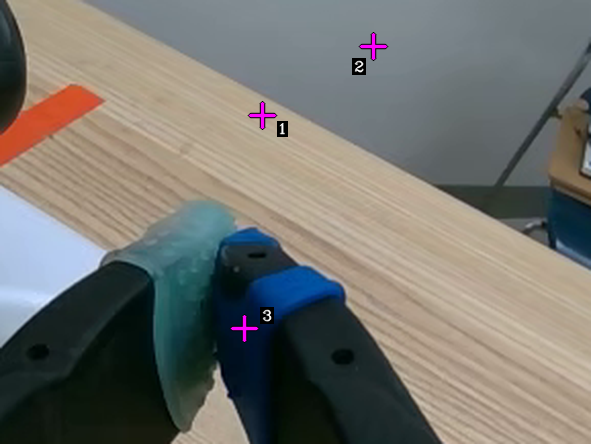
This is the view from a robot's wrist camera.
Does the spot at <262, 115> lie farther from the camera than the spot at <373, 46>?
No
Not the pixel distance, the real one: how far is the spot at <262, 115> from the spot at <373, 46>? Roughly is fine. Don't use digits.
Eight hundred twenty-five millimetres
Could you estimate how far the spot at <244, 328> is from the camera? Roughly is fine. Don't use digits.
One hundred eight millimetres
